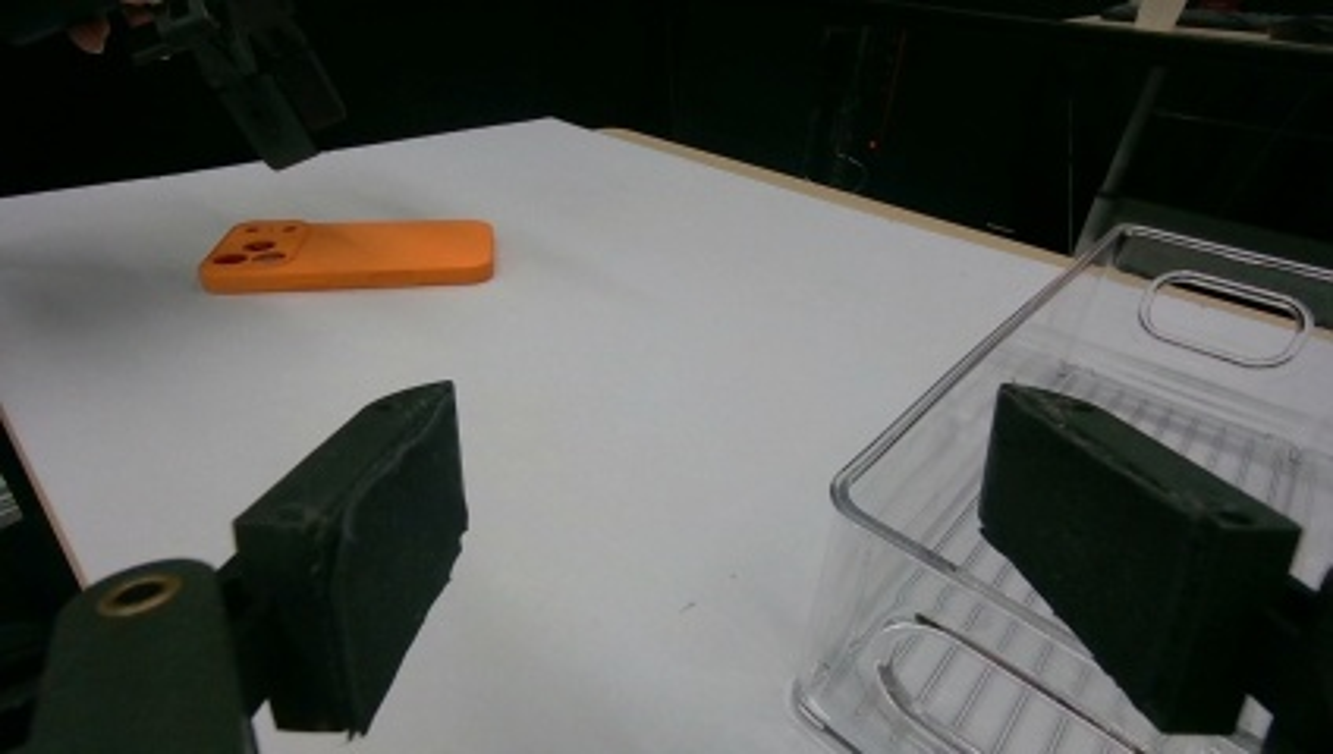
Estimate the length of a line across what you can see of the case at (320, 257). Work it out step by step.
Physical size ≈ 15.3 cm
Opposite edges: (205, 257), (495, 257)
Size in pixels = 495 - 205 = 290 px
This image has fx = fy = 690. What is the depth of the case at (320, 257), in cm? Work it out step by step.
Depth = focal length · physical size / size in pixels = 690 · 15.3 / 290 = 36.4 cm
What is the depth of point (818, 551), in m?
0.228
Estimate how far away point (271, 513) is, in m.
0.061
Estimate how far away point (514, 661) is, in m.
0.187
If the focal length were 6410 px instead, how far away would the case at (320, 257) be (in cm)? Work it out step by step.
Depth = focal length · physical size / size in pixels = 6410 · 15.3 / 290 = 338.2 cm
